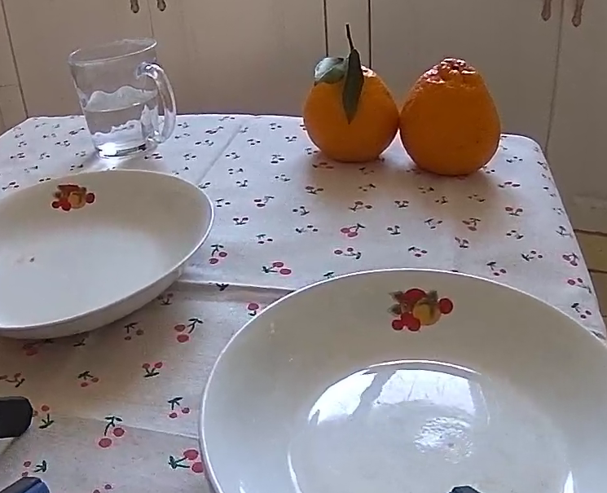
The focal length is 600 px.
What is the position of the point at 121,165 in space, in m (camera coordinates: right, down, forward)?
(-0.157, -0.074, 0.515)

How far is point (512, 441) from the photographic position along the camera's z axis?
24.0cm

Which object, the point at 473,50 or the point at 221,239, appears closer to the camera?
the point at 221,239

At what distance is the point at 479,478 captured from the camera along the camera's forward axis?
224 mm

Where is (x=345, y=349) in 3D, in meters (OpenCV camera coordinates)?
(0.020, 0.048, 0.281)

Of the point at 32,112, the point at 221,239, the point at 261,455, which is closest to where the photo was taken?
the point at 261,455

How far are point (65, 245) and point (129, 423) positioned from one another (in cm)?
17.9

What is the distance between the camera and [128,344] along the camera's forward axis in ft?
1.009

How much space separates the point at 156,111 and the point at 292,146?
123 millimetres

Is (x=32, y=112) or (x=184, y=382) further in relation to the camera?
(x=32, y=112)

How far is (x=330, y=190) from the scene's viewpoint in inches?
17.97

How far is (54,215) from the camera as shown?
1.345 ft

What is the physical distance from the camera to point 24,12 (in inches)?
48.42

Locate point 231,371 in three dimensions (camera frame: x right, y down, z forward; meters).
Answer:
(-0.029, 0.051, 0.241)

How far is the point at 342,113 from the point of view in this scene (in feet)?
1.518

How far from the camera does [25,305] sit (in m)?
0.337

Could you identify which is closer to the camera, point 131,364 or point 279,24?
point 131,364

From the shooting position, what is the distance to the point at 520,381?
264mm

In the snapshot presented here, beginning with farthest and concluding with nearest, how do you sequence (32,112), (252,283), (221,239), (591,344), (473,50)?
1. (32,112)
2. (473,50)
3. (221,239)
4. (252,283)
5. (591,344)

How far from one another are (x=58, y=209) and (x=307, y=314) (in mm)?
230

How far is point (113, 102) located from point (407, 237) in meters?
0.274

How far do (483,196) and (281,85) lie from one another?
865mm

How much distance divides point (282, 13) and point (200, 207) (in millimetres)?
904
